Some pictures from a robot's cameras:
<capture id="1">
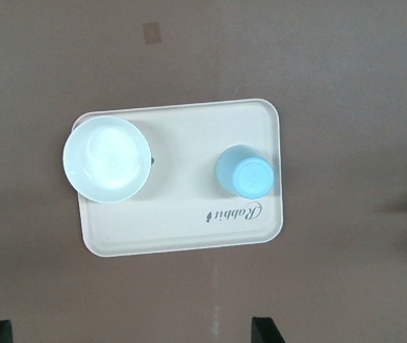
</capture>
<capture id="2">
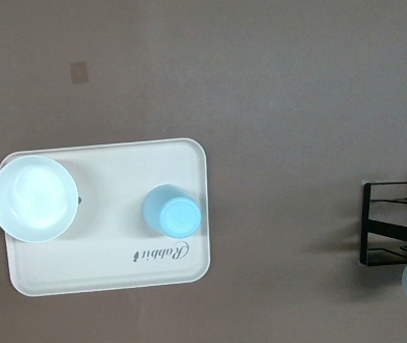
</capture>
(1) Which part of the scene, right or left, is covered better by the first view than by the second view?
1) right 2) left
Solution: 2
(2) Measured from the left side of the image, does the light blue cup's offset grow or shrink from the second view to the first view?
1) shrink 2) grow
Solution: 2
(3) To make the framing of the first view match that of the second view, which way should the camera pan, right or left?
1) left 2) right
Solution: 2
